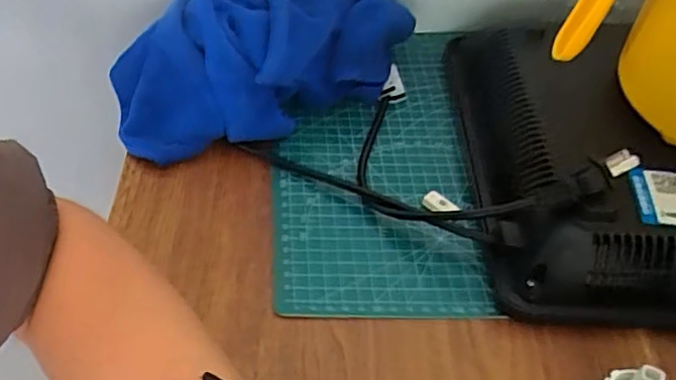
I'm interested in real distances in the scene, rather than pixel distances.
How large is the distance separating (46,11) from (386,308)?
0.424m

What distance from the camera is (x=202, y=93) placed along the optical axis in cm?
44.8

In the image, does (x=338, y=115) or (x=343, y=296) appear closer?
(x=343, y=296)

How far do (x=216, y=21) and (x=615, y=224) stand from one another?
28.7cm

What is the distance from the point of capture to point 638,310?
391 mm

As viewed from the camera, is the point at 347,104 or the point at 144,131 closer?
the point at 144,131

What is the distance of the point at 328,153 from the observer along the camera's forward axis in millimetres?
471

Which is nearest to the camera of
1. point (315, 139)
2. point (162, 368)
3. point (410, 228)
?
point (162, 368)

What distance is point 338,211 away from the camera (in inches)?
17.00

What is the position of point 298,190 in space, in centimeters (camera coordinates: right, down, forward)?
(-2.9, 0.0, 44.2)

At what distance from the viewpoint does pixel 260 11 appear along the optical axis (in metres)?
0.435

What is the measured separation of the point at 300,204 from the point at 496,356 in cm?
16.1

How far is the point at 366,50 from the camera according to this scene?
513 millimetres

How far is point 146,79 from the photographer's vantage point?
0.455 meters

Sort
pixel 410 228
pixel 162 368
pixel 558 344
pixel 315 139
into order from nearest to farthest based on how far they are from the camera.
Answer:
1. pixel 162 368
2. pixel 558 344
3. pixel 410 228
4. pixel 315 139

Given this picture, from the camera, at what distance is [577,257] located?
0.382 meters

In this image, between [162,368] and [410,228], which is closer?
[162,368]

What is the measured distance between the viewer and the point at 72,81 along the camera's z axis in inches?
24.53

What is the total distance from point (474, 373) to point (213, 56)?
0.274 metres

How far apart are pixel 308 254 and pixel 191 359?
0.151m

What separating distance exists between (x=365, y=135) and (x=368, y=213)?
82 millimetres

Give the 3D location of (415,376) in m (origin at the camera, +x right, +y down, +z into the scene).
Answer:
(0.044, 0.108, 0.359)

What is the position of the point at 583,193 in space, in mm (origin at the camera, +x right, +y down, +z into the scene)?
(142, 2, 379)
